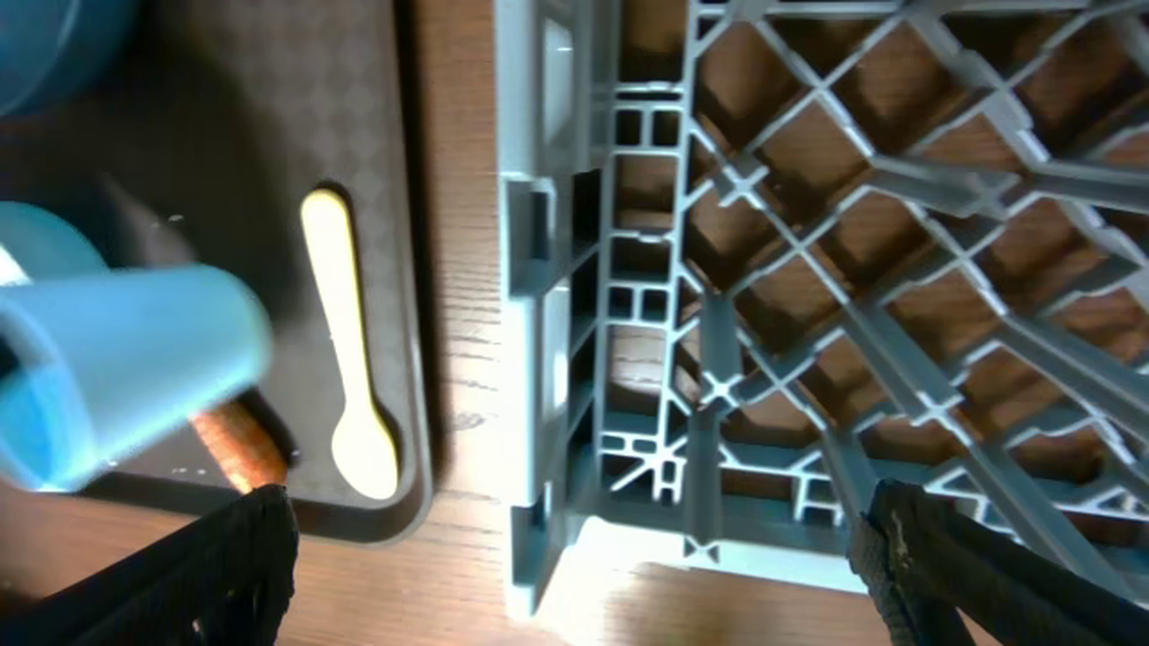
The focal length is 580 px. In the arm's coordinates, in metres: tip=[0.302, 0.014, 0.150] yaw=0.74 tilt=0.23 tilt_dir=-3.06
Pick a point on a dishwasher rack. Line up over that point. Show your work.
Dishwasher rack: pixel (559, 359)
Where the gripper would land: (638, 307)
Error right in the image ≈ -0.020 m
Error up in the image ≈ -0.003 m
Image right, in the arm's axes = (cos(yaw), sin(yaw)) = (cos(0.74), sin(0.74)) = (0.738, 0.674)
Image up, in the arm's axes = (-sin(yaw), cos(yaw)) = (-0.674, 0.738)
Move = error right × image right + error up × image up = -0.020 × (0.738, 0.674) + (-0.003) × (-0.674, 0.738) = (-0.013, -0.016) m
Target = tip + move = (0.302, 0.014) + (-0.013, -0.016) = (0.289, -0.002) m
Distance to move = √((-0.013)² + (-0.016)²) = 0.021 m
Lined up before the move (within 0.02 m)? 0.021 ≥ 0.02, so no
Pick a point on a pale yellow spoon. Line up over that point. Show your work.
Pale yellow spoon: pixel (333, 307)
Where the gripper would land: (638, 307)
Error right in the image ≈ -0.140 m
Error up in the image ≈ -0.010 m
Image right, in the arm's axes = (cos(yaw), sin(yaw)) = (cos(0.74), sin(0.74)) = (0.738, 0.674)
Image up, in the arm's axes = (-sin(yaw), cos(yaw)) = (-0.674, 0.738)
Move = error right × image right + error up × image up = -0.140 × (0.738, 0.674) + (-0.010) × (-0.674, 0.738) = (-0.097, -0.102) m
Target = tip + move = (0.302, 0.014) + (-0.097, -0.102) = (0.205, -0.088) m
Distance to move = √((-0.097)² + (-0.102)²) = 0.141 m
Lined up before the move (within 0.02 m)? 0.141 ≥ 0.02, so no
